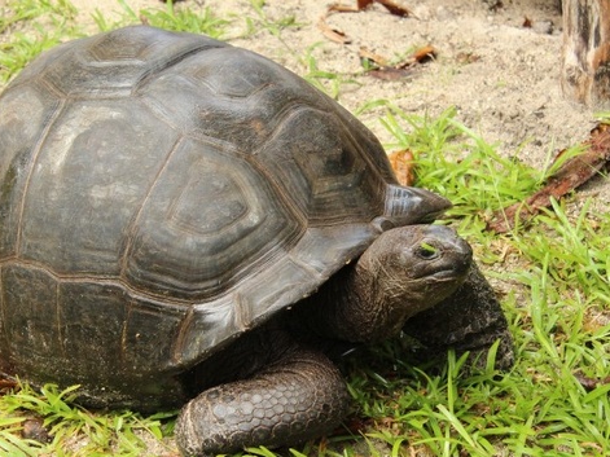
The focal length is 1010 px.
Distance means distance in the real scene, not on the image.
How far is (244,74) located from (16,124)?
82 centimetres

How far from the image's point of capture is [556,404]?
3381 mm

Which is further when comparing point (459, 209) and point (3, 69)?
point (3, 69)

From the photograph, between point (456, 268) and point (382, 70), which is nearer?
point (456, 268)

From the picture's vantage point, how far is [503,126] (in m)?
5.03

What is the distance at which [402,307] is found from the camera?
3202mm

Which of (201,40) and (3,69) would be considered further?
(3,69)

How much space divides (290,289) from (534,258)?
144cm

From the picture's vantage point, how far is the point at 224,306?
10.2 feet

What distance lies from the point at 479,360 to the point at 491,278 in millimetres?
601

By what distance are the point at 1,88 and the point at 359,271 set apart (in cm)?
322

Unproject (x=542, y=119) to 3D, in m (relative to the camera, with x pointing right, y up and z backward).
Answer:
(1.17, 0.54, -5.04)

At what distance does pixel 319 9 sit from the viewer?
6.27 m

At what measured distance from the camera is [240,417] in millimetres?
3100

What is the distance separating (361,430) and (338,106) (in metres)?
1.20

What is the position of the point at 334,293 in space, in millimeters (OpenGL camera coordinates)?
(98, -213, -3334)

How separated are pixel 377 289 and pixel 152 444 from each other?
92 cm

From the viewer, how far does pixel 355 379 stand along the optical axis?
11.7 ft

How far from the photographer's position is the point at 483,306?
358 centimetres

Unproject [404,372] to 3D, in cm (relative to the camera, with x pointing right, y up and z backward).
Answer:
(36, -51, -363)

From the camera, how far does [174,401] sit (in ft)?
11.1

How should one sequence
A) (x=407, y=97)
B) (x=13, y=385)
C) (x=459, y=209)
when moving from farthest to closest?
(x=407, y=97) > (x=459, y=209) > (x=13, y=385)

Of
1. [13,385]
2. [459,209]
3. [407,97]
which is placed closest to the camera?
[13,385]
